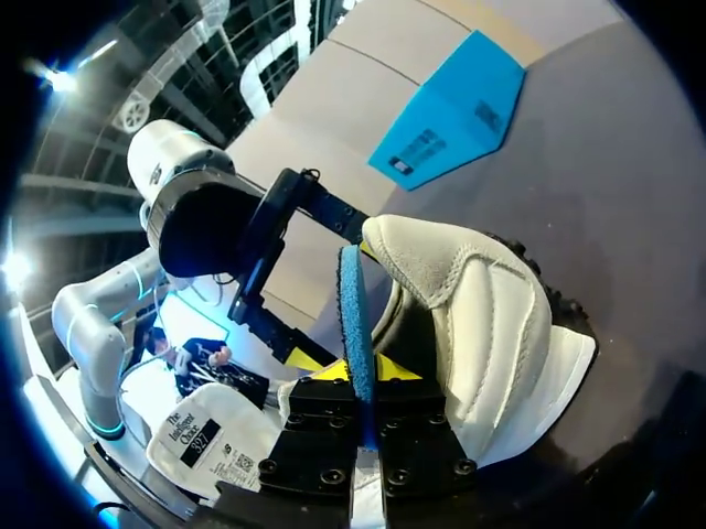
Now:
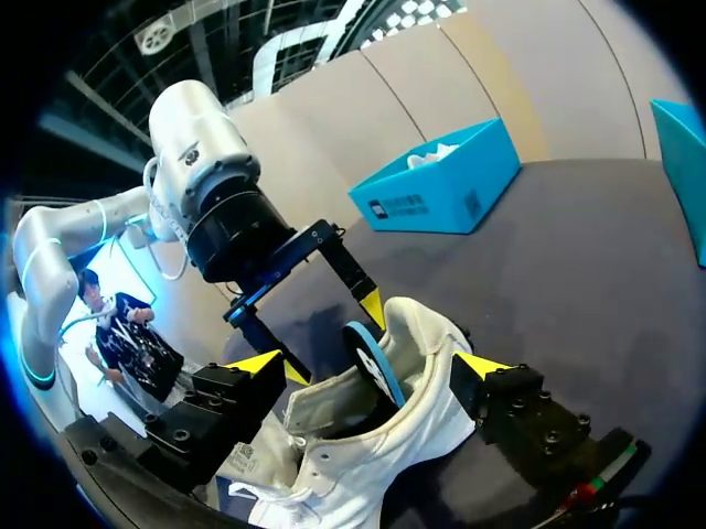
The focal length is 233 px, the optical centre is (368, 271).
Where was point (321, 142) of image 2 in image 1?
[333, 133]
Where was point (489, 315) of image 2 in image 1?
[550, 225]
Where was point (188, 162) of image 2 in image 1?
[155, 182]
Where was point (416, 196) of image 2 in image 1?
[427, 132]
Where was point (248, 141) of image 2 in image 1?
[262, 160]
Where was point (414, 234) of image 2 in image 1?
[444, 175]
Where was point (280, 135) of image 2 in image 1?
[290, 142]
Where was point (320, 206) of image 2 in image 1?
[357, 192]
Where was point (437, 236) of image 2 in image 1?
[467, 166]
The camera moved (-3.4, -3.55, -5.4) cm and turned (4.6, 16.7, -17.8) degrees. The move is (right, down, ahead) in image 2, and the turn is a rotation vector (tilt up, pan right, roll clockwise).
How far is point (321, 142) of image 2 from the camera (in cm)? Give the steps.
Same point in image 1: (333, 133)
Lens distortion: too large to triangulate
Depth ≈ 161.3 cm
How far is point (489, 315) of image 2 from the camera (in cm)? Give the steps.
Same point in image 1: (550, 225)
Lens distortion: too large to triangulate
Depth ≈ 23.6 cm
